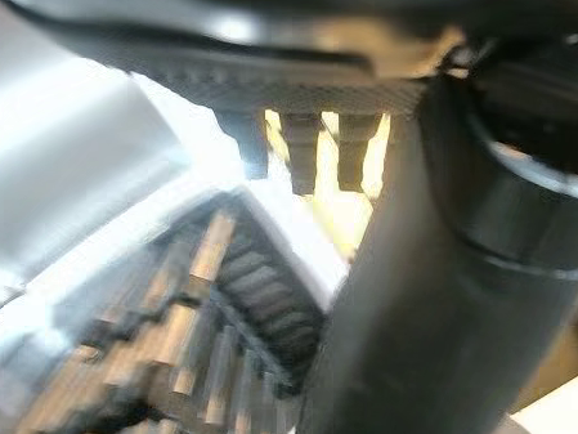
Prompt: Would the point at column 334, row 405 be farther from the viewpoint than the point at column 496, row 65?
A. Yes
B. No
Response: A

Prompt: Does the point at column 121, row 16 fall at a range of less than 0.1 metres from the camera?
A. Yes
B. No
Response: A

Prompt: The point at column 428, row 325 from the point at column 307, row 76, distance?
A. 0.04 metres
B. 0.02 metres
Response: A

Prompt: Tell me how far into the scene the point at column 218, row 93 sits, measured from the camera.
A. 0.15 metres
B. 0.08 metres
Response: B

